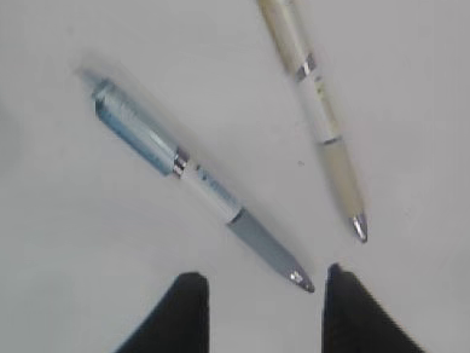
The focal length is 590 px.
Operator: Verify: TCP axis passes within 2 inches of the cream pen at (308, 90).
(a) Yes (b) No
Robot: a
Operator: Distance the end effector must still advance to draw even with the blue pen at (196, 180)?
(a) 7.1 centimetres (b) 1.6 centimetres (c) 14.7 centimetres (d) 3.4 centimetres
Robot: c
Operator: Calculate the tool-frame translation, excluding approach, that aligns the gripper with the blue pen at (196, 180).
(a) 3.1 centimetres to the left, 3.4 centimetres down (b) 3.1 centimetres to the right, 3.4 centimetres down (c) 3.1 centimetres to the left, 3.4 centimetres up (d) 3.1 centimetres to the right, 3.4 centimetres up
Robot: a
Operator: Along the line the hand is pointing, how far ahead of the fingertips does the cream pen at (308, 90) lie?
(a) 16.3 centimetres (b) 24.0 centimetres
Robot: a
